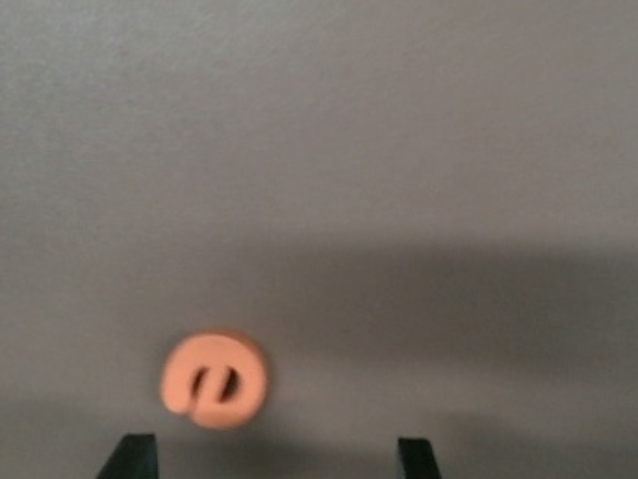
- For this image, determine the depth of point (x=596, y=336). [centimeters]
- about 19.2 cm
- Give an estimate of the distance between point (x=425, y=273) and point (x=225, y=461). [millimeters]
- about 76 mm
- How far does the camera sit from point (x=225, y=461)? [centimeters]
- about 20.0 cm
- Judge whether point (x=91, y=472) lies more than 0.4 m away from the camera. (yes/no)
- no
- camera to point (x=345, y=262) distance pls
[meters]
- about 0.191 m
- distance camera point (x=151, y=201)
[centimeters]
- about 19.0 cm
